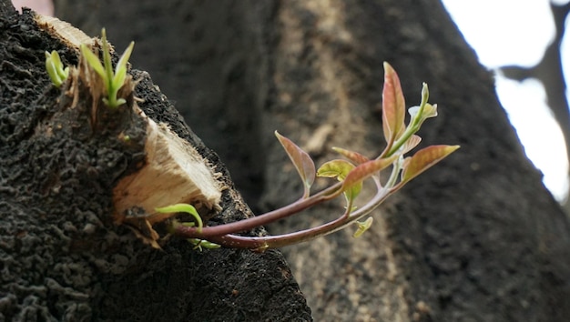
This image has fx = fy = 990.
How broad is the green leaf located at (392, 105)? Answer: 9 mm
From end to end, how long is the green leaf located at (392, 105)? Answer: 32 mm
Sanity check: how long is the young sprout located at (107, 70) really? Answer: 28 mm
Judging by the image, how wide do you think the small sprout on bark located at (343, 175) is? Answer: 51 mm
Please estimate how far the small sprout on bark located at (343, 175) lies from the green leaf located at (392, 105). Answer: 39 mm
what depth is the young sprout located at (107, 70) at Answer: 347 mm
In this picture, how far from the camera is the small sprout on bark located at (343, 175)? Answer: 408 mm
